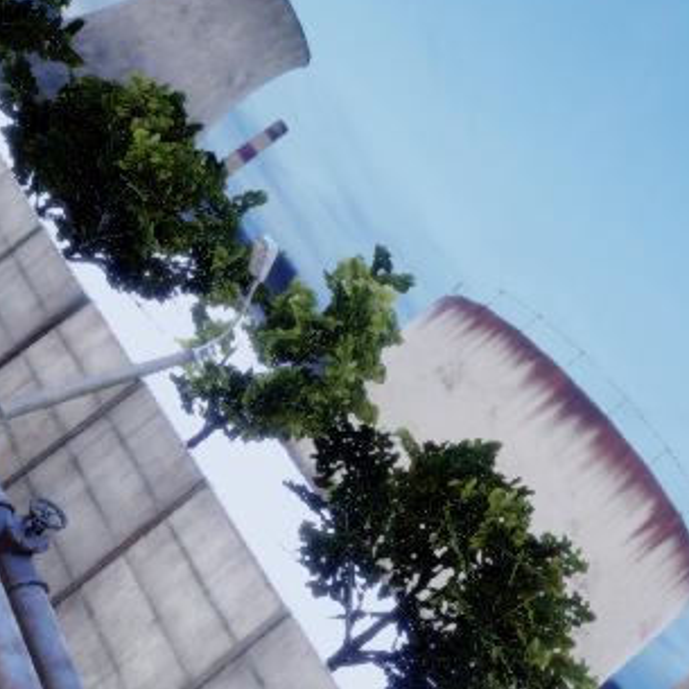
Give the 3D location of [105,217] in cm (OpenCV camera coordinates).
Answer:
(-727, -376, 2359)

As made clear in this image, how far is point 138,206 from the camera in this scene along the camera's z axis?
2139cm

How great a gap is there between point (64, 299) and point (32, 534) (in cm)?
679

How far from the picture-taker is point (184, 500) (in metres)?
12.9

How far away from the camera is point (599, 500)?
76.2 meters

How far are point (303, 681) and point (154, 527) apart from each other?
3.96 m

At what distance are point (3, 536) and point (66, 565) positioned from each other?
2.24m

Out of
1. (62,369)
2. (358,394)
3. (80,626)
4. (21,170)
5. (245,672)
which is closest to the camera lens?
(245,672)

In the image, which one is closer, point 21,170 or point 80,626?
point 80,626

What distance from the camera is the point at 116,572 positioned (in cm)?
1260

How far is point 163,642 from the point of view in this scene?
1161 centimetres

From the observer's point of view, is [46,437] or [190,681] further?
[46,437]

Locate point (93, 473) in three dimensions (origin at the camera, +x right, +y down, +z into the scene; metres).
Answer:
(-4.65, 2.51, 13.94)

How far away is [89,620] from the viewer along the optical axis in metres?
12.3

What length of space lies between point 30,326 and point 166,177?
23.8 feet

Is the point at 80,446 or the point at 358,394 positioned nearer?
the point at 80,446

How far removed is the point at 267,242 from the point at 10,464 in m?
6.69

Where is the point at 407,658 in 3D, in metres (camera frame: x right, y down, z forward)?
(1.35, 6.56, 14.41)

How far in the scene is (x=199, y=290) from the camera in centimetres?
2201

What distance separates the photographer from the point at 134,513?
1315 centimetres

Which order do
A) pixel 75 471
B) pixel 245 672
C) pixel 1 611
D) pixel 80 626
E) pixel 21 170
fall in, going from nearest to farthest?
pixel 1 611, pixel 245 672, pixel 80 626, pixel 75 471, pixel 21 170

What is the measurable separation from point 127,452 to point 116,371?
1.64 meters

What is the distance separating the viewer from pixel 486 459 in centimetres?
1614
